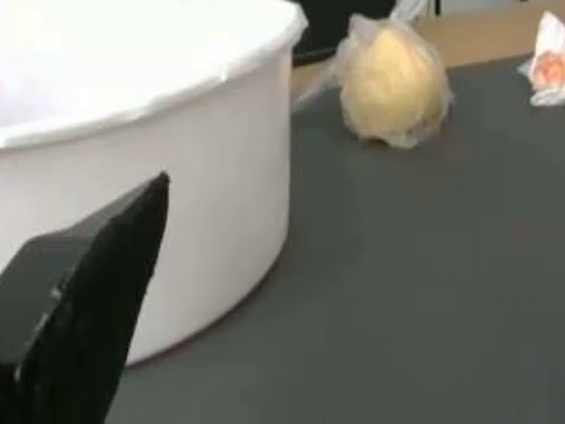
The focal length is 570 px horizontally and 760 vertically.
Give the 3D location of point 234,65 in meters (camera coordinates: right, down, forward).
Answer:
(-0.017, -0.041, 0.216)

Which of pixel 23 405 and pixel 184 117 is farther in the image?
pixel 184 117

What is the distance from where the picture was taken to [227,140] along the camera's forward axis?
0.23 m

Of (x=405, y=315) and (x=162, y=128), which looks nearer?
(x=162, y=128)

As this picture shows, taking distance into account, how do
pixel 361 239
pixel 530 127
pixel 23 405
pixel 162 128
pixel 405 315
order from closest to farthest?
1. pixel 23 405
2. pixel 162 128
3. pixel 405 315
4. pixel 361 239
5. pixel 530 127

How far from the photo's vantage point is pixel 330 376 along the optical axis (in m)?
0.22

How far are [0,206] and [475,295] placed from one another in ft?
0.62

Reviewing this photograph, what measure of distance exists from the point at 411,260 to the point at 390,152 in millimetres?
120

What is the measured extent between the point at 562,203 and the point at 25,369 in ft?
0.94

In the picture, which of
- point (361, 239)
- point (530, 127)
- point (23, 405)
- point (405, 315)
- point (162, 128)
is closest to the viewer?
point (23, 405)

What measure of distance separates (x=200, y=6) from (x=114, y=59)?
6.3 cm

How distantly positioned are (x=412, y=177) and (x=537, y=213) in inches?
3.21

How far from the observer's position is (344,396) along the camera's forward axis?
21.4 centimetres

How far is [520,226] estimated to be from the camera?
11.28 inches

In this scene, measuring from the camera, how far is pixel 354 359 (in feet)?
0.75

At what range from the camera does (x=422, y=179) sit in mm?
347

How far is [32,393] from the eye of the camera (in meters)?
0.08

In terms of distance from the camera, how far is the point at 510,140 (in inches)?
14.79

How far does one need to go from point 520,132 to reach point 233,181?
23.9 centimetres

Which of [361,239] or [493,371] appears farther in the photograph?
[361,239]

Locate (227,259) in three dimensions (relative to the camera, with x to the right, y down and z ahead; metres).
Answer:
(-0.023, 0.015, 0.249)

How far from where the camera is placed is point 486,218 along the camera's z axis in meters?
0.30

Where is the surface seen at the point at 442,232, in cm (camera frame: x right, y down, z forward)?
(8.5, 0.8, 29.5)
